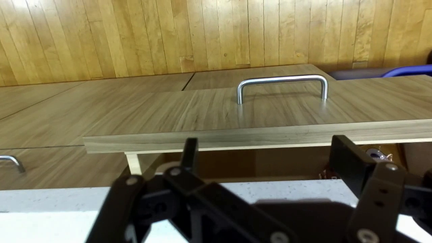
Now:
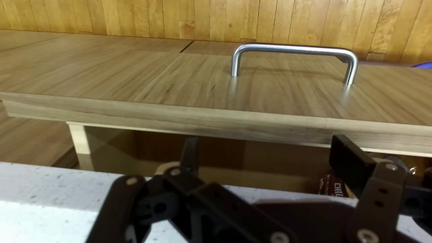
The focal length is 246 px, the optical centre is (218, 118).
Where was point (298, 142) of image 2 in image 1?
[292, 145]
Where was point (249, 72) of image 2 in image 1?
[250, 99]
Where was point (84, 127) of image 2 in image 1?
[137, 155]
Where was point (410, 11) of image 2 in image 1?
[382, 22]
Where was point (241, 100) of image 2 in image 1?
[248, 120]
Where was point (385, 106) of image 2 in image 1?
[349, 111]
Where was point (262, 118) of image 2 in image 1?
[265, 131]
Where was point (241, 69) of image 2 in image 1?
[244, 97]
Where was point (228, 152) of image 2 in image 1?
[242, 163]
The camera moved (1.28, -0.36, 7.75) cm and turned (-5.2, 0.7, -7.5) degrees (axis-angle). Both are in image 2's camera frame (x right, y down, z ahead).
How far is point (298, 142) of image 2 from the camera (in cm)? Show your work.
Same point in image 1: (292, 145)
Lens distortion: small
Corrected for the turn = (292, 145) rotated by (5.2, -0.7, 7.5) degrees = (286, 132)
Parallax in x = 286 - 298 = -12 px
Pixels from centre = 286 - 218 = 68 px
Depth = (focal length × move right - pixels from centre × move ahead) / parallax = (246 × 1.28 - 68 × 7.75) / (-12) = (314.88 - 527) / (-12) = -212.12 / (-12) = 17.7 cm
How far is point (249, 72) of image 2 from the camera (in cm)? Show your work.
Same point in image 1: (250, 99)
Lens distortion: small
Corrected for the turn = (250, 99) rotated by (5.2, -0.7, 7.5) degrees = (251, 81)
Parallax in y = 81 - 72 = 9 px, too small to triangulate
Estimated depth ≈ 23.8 cm
